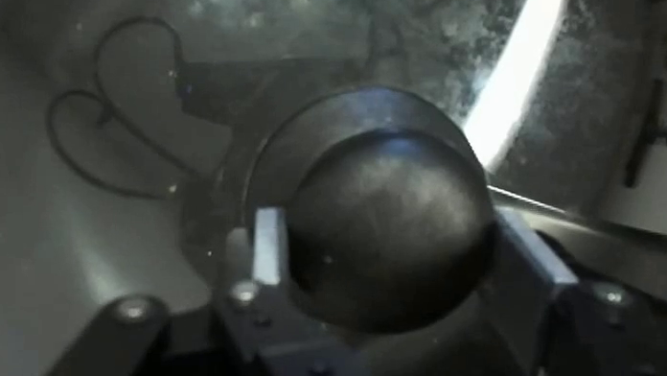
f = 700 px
Question: Who is nearer to the camera, the point at [539, 303] or the point at [287, 368]?
(A) the point at [539, 303] (B) the point at [287, 368]
Answer: B

Question: Who is nearer to the camera, the point at [611, 70] or the point at [374, 116]?
(A) the point at [611, 70] (B) the point at [374, 116]
Answer: B

Question: Who is nearer to the camera, the point at [127, 345] or the point at [573, 264]?
(A) the point at [127, 345] (B) the point at [573, 264]
Answer: A

Question: distance camera the point at [436, 308]
(A) 23.3 cm (B) 15.6 cm
Answer: B

